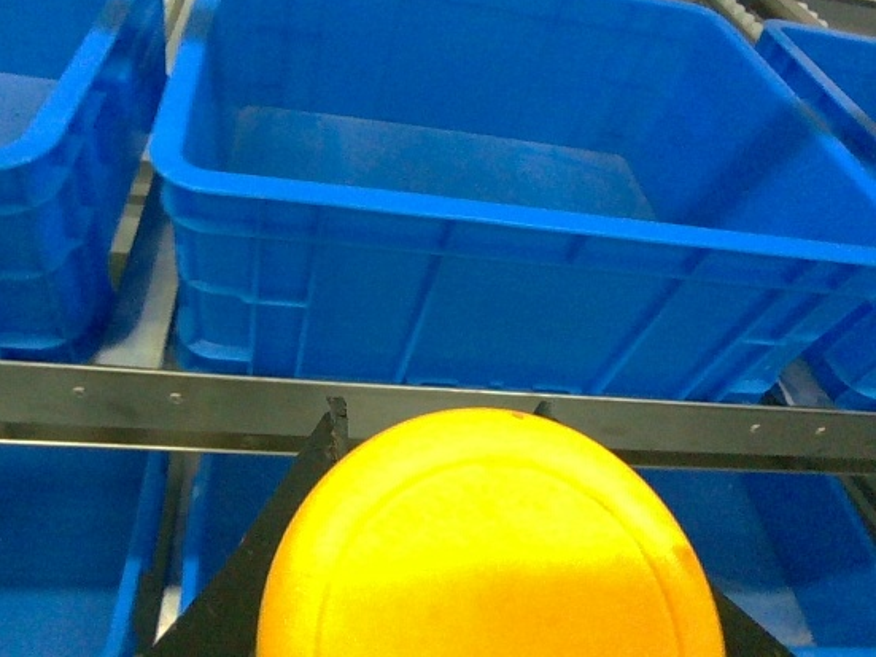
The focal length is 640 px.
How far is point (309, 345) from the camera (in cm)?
36.9
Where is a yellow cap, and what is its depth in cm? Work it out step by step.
Pixel: (479, 533)
Opposite edges: (286, 532), (682, 532)
Size in the image = 682 - 286 = 396 px
Actual size: about 4.2 cm
Depth = focal length * actual size / size in the image = 640 * 4.2 / 396 = 6.8 cm
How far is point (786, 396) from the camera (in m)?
0.459
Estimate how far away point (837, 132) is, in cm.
48.1
